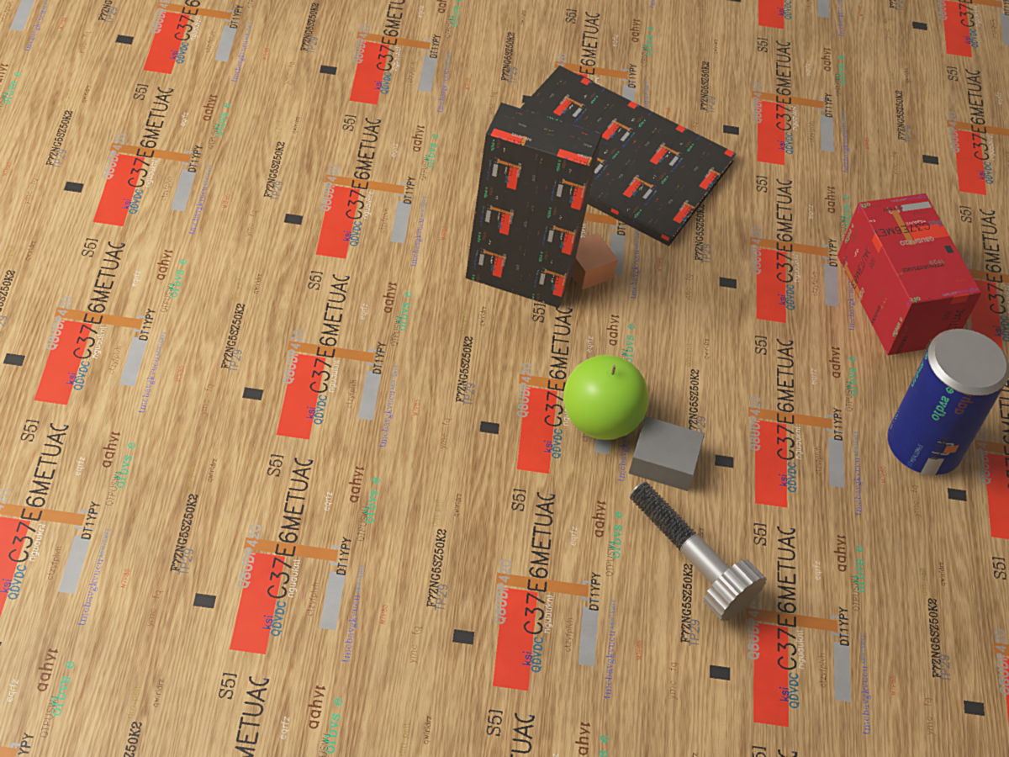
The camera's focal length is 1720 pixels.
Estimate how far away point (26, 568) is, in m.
1.294
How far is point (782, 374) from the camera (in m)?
1.488
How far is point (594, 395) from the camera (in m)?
1.379
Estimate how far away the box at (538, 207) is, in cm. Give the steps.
Real span ≈ 9.1 cm
Edges: (478, 194), (584, 217)
Span in pixels = sqrt((584 - 478)^2 + (217 - 194)^2) = 108 px
Distance from the camera = focal length * real span / span in pixels = 1720 * 9.1 / 108 = 144.9 cm
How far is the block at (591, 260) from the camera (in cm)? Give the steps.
Real span ≈ 4.3 cm
Edges: (583, 237), (600, 283)
Span in pixels = sqrt((600 - 583)^2 + (283 - 237)^2) = 49 px
Distance from the camera = focal length * real span / span in pixels = 1720 * 4.3 / 49 = 150.9 cm
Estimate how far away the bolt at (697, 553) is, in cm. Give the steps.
Real span ≈ 12.7 cm
Edges: (633, 489), (748, 604)
Span in pixels = sqrt((748 - 633)^2 + (604 - 489)^2) = 163 px
Distance from the camera = focal length * real span / span in pixels = 1720 * 12.7 / 163 = 134.0 cm
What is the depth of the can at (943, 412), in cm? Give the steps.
Real span ≈ 13.1 cm
Edges: (914, 471), (982, 335)
Span in pixels = sqrt((982 - 914)^2 + (471 - 335)^2) = 152 px
Distance from the camera = focal length * real span / span in pixels = 1720 * 13.1 / 152 = 148.2 cm
